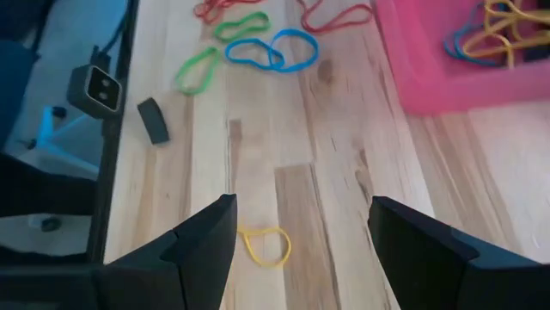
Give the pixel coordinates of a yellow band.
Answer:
(267, 245)

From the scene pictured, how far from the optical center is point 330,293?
0.23m

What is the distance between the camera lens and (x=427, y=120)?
25.9 centimetres

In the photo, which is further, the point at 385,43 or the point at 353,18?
the point at 353,18

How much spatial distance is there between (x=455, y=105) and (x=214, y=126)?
0.23 metres

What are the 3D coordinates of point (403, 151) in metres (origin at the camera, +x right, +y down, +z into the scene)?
(0.113, -0.004, 0.254)

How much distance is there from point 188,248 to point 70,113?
1946 millimetres

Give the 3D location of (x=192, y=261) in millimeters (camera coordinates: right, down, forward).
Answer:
(-20, 24, 64)

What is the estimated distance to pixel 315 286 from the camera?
229mm

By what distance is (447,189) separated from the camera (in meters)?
0.23

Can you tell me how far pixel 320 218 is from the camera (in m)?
0.25

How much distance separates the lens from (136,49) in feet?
1.25

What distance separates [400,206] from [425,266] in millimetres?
25

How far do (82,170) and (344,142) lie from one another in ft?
4.91

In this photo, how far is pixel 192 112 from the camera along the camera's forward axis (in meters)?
0.32

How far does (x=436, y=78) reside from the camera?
10.74 inches

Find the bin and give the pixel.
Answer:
[465,77]

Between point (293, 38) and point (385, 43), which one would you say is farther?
point (293, 38)

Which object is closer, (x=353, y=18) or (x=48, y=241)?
(x=353, y=18)
